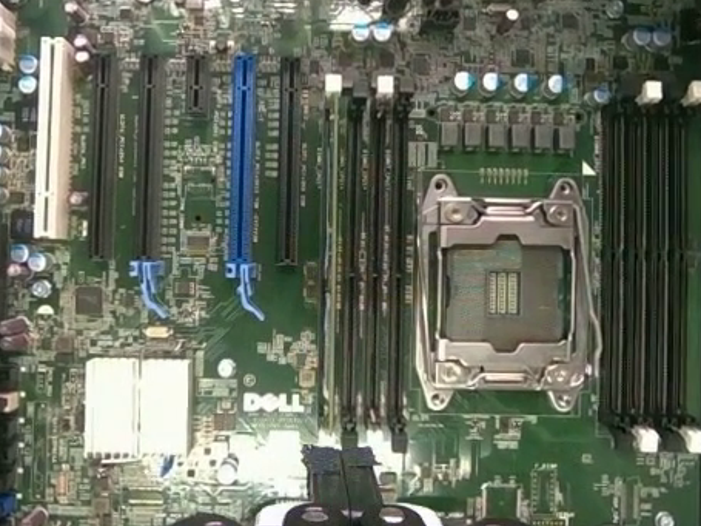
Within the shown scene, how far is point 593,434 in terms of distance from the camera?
28.2cm

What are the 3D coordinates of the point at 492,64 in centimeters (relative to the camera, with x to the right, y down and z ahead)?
(6.4, -9.1, 27.8)

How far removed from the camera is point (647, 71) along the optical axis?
0.930 ft

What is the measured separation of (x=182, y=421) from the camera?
26.0 cm

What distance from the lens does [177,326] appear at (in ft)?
0.879

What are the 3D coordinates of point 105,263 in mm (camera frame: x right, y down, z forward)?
(-110, 0, 266)

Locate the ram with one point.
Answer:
[333, 266]

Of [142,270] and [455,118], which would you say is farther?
[455,118]

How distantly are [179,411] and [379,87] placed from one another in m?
0.163

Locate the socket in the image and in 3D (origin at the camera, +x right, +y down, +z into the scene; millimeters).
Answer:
(507, 289), at (70, 11, 276)

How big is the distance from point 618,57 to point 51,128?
10.10 inches

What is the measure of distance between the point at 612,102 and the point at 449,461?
17.8cm

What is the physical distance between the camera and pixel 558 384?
0.905 feet

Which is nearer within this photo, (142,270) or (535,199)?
(142,270)

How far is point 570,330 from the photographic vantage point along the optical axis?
277 millimetres

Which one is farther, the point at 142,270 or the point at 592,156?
the point at 592,156

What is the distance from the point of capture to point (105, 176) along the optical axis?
258mm

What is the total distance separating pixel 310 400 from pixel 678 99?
0.208 metres

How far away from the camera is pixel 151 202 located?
0.262 meters
